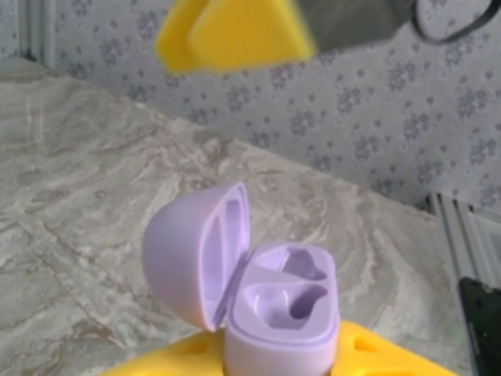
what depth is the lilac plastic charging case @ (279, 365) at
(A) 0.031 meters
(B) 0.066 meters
B
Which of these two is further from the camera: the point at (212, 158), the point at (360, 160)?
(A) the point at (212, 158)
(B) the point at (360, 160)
B
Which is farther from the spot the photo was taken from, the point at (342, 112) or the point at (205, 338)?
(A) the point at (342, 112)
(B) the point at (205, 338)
A
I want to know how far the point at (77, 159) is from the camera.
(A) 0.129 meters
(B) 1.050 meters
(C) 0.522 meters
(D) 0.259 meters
C
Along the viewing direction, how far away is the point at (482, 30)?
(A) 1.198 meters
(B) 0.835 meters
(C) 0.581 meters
C
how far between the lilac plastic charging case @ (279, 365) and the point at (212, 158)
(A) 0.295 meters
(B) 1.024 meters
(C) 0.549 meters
C
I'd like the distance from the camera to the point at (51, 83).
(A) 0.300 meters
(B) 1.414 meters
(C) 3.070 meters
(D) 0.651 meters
D
